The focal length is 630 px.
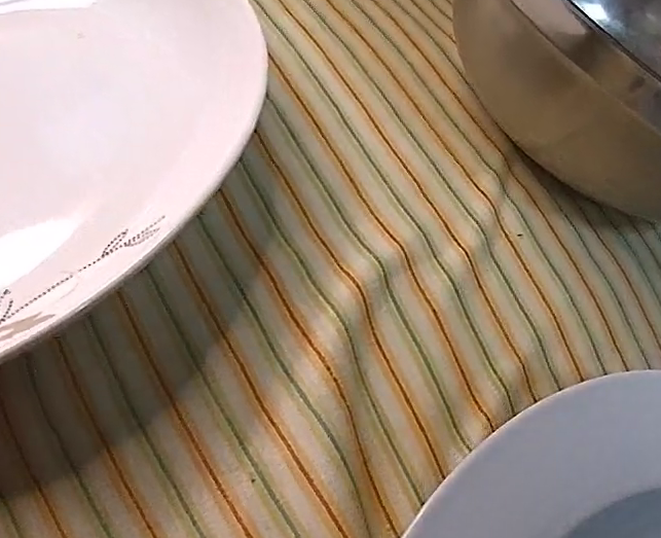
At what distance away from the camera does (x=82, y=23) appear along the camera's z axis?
0.19m

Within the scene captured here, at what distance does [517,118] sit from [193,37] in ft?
0.33

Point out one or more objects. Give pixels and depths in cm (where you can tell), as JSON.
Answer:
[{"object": "large steel bowl", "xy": [649, 63]}, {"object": "striped cloth", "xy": [219, 424], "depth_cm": 14.4}]

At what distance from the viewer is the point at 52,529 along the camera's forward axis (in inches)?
4.88

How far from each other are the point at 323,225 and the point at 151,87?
6.7 cm

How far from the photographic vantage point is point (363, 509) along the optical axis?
141 millimetres

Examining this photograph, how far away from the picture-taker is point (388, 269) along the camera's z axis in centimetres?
17.6

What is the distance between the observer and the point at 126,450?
0.14 m

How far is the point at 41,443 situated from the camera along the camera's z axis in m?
0.13

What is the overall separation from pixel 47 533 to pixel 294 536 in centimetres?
5.7

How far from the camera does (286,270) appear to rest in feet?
0.56

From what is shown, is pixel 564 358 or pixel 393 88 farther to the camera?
pixel 393 88

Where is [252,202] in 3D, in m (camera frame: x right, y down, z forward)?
(-0.022, -0.019, 0.179)

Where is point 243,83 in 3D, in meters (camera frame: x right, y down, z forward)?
(-0.023, -0.049, 0.161)

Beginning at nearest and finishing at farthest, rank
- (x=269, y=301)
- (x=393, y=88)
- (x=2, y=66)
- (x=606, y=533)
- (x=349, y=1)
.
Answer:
(x=606, y=533) < (x=269, y=301) < (x=2, y=66) < (x=393, y=88) < (x=349, y=1)

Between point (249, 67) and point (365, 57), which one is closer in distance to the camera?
point (249, 67)

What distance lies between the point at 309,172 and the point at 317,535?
10.5 centimetres

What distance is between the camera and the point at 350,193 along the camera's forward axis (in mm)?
189
